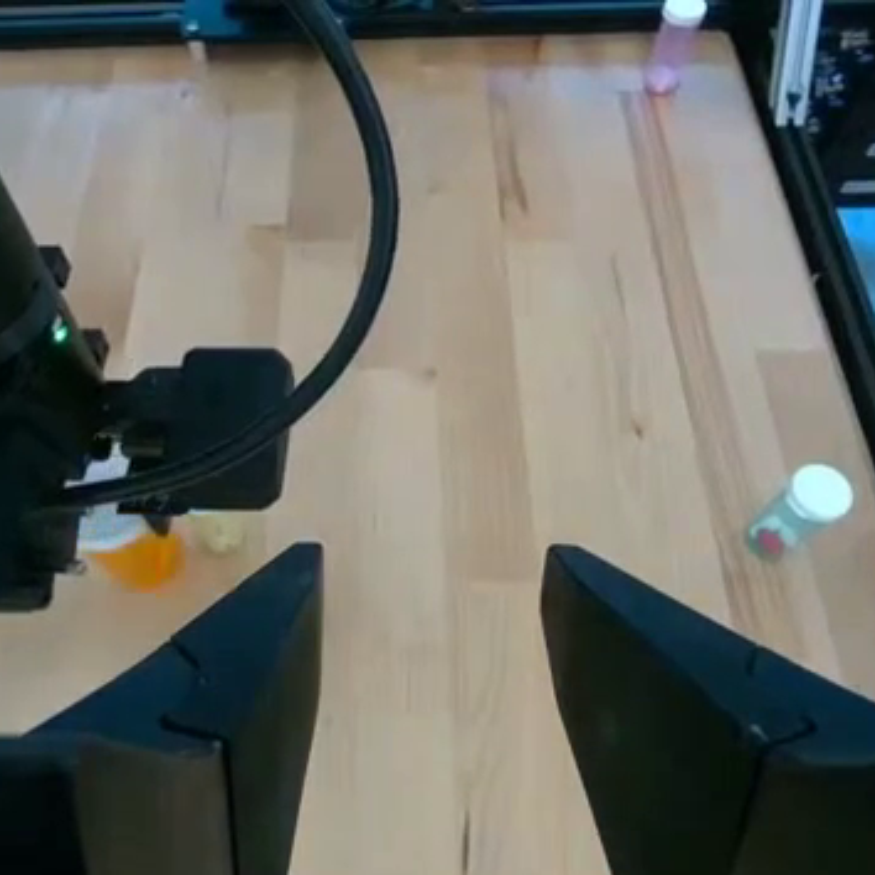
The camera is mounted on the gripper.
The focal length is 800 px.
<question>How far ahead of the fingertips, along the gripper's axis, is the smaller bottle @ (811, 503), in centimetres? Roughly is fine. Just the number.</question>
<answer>23</answer>
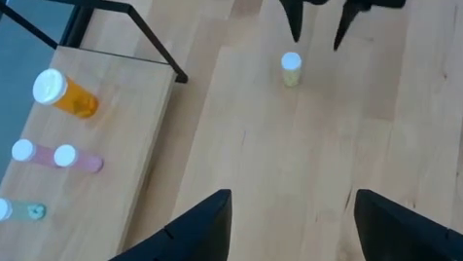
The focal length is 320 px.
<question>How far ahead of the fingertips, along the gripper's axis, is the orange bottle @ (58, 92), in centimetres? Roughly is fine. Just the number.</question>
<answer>29</answer>
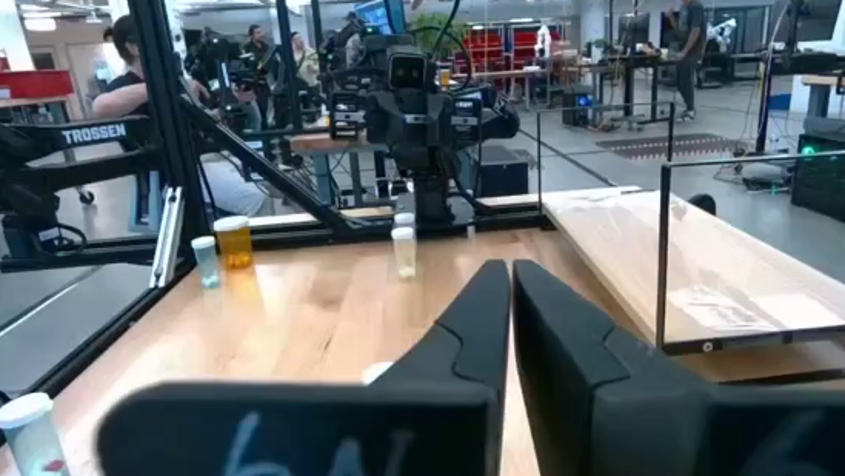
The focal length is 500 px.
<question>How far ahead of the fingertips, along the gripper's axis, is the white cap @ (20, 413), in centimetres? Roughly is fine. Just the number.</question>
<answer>15</answer>
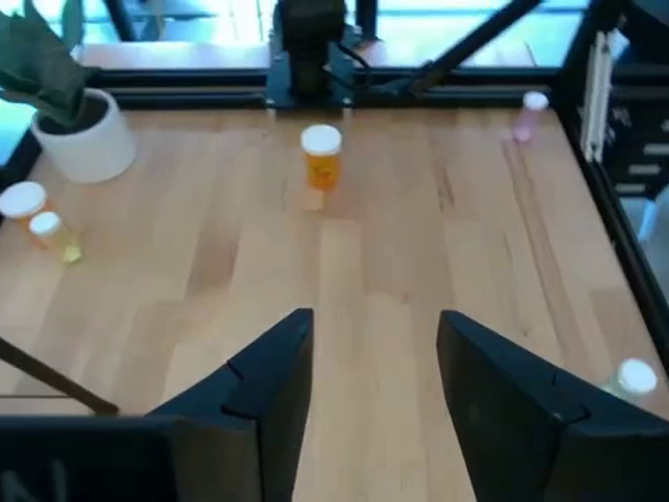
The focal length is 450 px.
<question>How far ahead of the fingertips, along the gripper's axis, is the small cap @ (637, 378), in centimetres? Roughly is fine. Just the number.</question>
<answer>20</answer>
